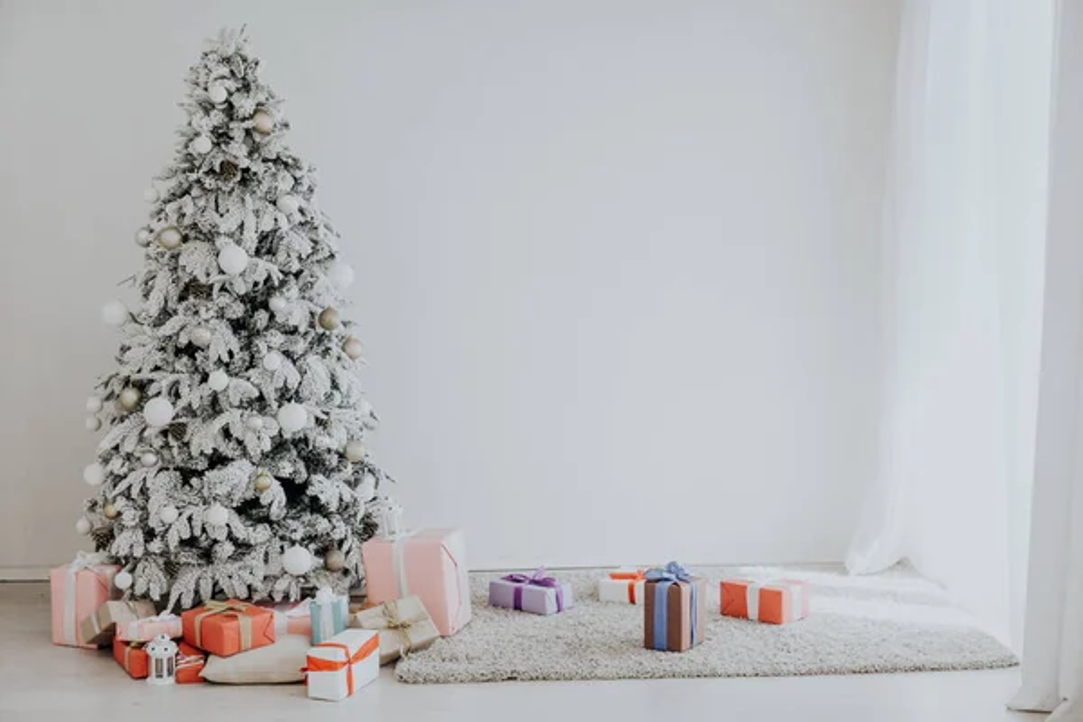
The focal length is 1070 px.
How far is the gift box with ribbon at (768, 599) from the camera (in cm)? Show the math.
Edge pixels: (719, 600), (807, 604)
True size: about 26.1 cm
Size in pixels = sqrt((807 - 719)^2 + (604 - 600)^2) = 88 px
Depth = focal length * true size / size in pixels = 1070 * 26.1 / 88 = 317.4 cm
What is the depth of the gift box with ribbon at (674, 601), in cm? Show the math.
Edge pixels: (674, 561), (674, 651)
True size: about 24.3 cm
Size in pixels = 651 - 561 = 90 px
Depth = focal length * true size / size in pixels = 1070 * 24.3 / 90 = 288.9 cm
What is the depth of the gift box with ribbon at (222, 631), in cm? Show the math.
Edge pixels: (182, 631), (275, 625)
True size: about 24.9 cm
Size in pixels = sqrt((275 - 182)^2 + (631 - 625)^2) = 93 px
Depth = focal length * true size / size in pixels = 1070 * 24.9 / 93 = 286.5 cm
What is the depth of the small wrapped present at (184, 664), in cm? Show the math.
Edge pixels: (112, 656), (206, 659)
True size: about 24.6 cm
Size in pixels = sqrt((206 - 112)^2 + (659 - 656)^2) = 94 px
Depth = focal length * true size / size in pixels = 1070 * 24.6 / 94 = 280.0 cm
